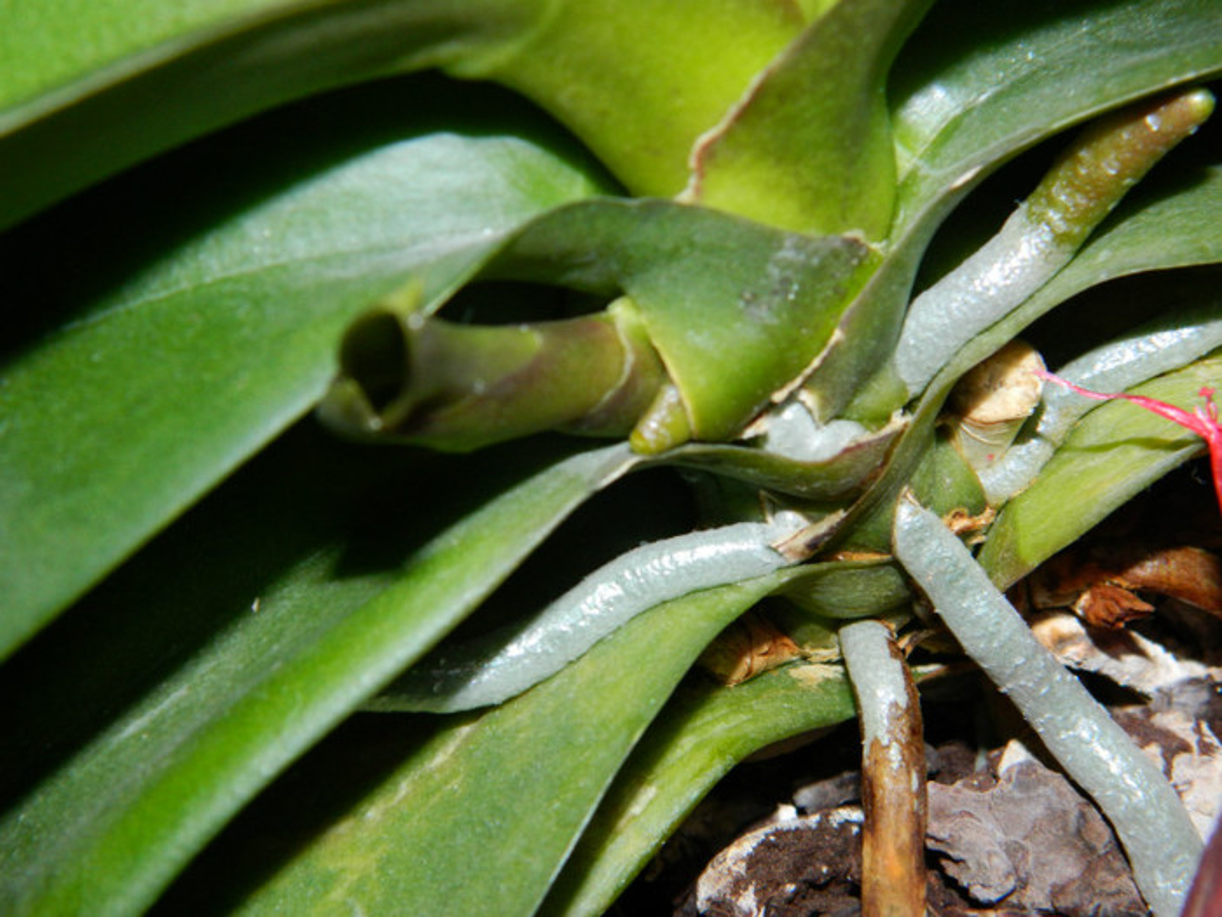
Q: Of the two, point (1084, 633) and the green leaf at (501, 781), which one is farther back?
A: point (1084, 633)
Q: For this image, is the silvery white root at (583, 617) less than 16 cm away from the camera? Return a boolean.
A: True
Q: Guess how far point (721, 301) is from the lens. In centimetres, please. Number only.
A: 11
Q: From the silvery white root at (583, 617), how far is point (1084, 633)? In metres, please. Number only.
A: 0.05
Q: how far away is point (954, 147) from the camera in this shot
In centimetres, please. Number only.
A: 12
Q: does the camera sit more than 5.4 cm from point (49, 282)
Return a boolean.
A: True
